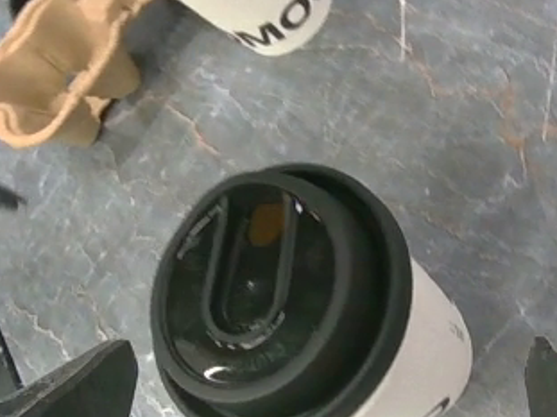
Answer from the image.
Where along the depth axis is point (366, 229), counting from the camera (centimeters)?
It's 20.2 cm away.
the depth at point (13, 163) (centimeters)?
It's roughly 50.7 cm from the lens.
delta depth point (468, 144) vs point (222, 382) (centimeters)?
Depth difference is 12.8 cm.
I'm wondering how far point (13, 163) is from point (527, 8). Measure in centimeters.
35.5 cm or so.
how about point (113, 224), is it farther than 80 cm from the camera
Write 1 for yes and 0 for no.
0
What's the z-distance of point (461, 226) from the camera (centimeters)?
Roughly 31.4 cm.
Quick sanity check: point (527, 8) more than 40 cm out from the camera? Write 1 for yes and 0 for no.
0
